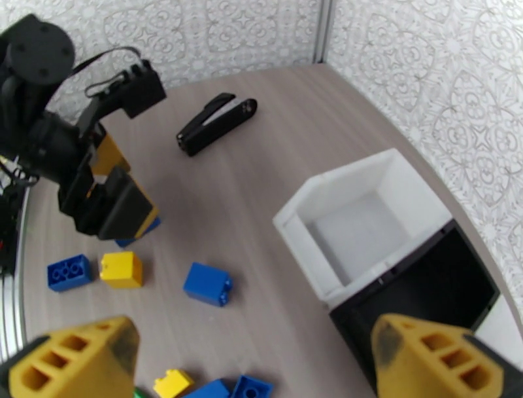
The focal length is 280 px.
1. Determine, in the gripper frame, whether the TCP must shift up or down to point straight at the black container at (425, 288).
You'd move down.
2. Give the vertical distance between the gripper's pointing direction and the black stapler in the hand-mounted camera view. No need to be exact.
Shift 4 millimetres up to line up.
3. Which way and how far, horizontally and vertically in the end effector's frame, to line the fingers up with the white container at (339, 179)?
You'd move 87 millimetres right and 30 millimetres down.
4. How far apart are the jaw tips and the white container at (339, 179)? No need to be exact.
Around 234 millimetres, I'd say.
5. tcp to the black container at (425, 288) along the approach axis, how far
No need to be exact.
Around 145 millimetres forward.
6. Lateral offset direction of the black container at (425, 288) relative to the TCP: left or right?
Confirmed: right.
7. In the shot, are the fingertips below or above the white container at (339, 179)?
In the shot, the fingertips are below the white container at (339, 179).
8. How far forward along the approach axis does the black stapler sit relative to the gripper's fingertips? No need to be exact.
I'd say 360 millimetres.
